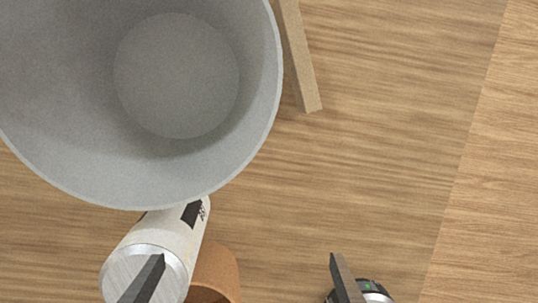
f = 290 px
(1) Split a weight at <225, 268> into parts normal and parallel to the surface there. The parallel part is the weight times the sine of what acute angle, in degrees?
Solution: Approx. 87°
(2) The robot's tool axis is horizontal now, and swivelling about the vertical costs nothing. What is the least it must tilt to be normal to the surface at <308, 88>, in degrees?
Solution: Approx. 90°
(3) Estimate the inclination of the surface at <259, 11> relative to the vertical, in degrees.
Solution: Approx. 8°
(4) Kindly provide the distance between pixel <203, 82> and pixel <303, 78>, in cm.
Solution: Approx. 10 centimetres
